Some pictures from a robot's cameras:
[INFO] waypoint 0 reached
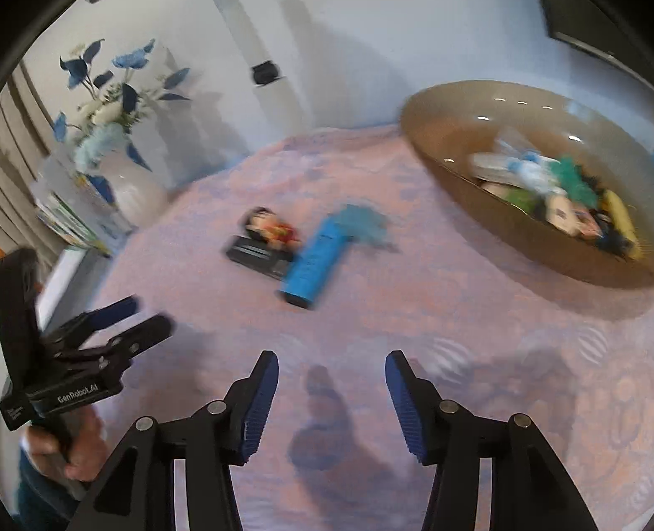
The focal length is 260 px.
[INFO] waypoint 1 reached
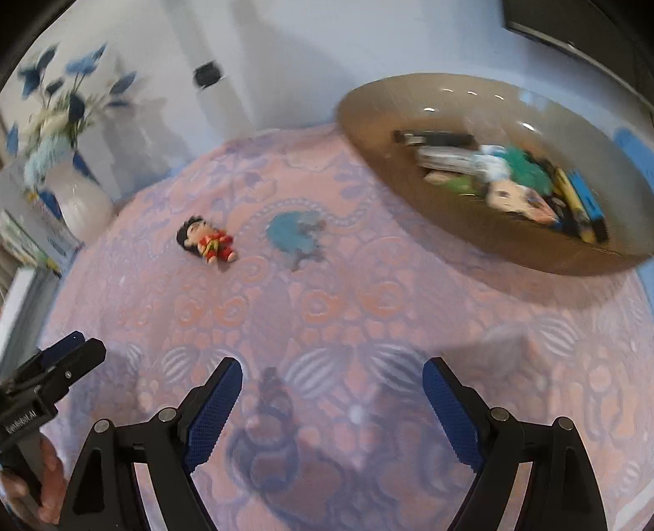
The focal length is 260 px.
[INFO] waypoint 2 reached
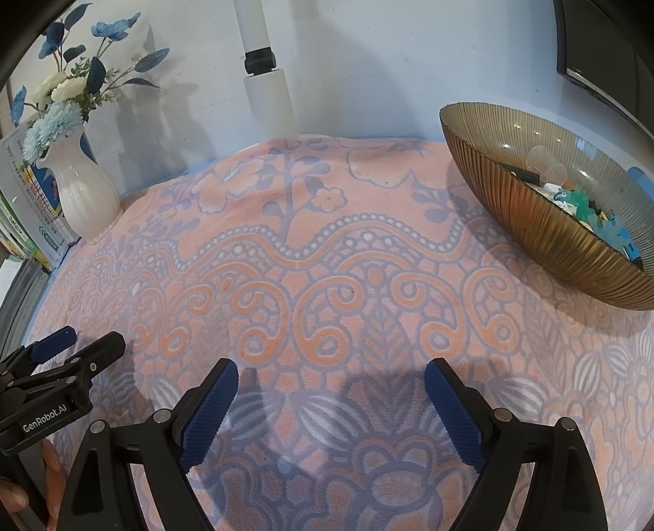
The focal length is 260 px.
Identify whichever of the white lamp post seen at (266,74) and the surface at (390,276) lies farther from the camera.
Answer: the white lamp post seen at (266,74)
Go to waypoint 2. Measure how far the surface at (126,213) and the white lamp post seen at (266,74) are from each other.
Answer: roughly 0.257 m
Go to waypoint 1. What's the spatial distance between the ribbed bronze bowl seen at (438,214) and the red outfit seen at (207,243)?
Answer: roughly 0.162 m
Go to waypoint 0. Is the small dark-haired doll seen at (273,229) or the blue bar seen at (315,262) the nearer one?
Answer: the blue bar
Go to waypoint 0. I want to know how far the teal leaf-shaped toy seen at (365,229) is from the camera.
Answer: roughly 0.178 m
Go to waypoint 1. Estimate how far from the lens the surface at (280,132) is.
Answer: roughly 0.290 m
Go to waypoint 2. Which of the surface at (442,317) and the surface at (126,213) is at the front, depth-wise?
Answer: the surface at (442,317)
